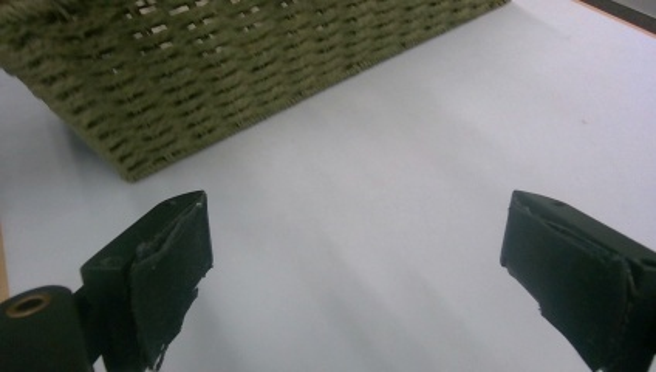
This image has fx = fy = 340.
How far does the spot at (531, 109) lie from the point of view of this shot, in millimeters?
247

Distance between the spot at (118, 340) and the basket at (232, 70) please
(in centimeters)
17.9

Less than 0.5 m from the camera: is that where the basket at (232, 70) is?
Yep.

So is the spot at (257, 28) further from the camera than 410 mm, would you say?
Nope.

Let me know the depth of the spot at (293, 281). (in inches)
7.4

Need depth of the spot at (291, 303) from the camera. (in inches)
7.2

